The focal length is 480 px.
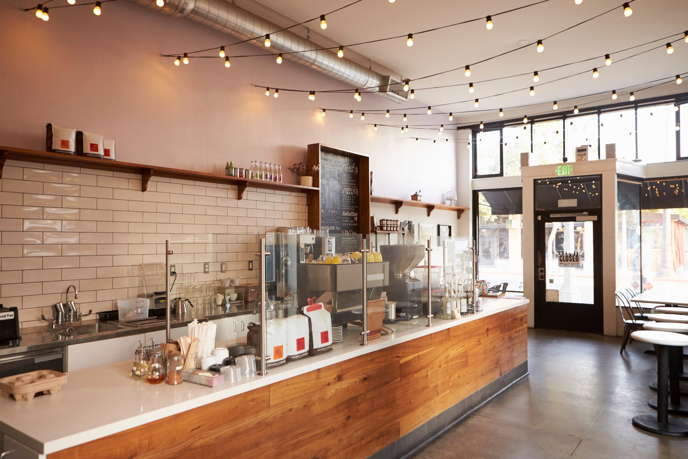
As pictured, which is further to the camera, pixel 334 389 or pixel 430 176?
pixel 430 176

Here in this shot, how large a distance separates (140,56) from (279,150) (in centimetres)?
208

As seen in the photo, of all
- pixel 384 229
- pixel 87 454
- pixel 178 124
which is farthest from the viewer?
pixel 384 229

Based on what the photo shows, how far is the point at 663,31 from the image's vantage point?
21.1 ft

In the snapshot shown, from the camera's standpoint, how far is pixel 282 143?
21.2ft

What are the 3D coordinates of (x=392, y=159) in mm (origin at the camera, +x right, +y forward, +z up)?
(894, 8791, 1289)

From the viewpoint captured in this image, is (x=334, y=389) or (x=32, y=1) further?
(x=32, y=1)

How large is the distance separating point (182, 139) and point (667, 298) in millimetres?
7331

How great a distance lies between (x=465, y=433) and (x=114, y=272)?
357 centimetres

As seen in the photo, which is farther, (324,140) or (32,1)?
(324,140)

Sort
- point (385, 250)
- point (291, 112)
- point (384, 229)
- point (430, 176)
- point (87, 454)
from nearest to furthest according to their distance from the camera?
point (87, 454), point (385, 250), point (291, 112), point (384, 229), point (430, 176)

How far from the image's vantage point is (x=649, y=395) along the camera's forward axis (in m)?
5.20

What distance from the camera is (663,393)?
4313 millimetres

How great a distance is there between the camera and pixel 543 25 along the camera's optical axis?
6.17 metres

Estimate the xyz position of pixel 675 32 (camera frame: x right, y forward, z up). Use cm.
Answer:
(442, 645, 263)

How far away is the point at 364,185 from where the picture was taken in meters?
7.65

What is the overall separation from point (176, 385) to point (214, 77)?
163 inches

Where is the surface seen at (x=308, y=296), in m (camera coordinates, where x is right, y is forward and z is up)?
(-0.22, 3.01, -0.42)

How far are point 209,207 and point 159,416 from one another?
3576 mm

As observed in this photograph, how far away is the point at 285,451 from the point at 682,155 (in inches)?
359

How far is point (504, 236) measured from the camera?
10.4 meters

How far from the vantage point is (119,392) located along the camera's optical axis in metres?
2.33

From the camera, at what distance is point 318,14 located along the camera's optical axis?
579 centimetres
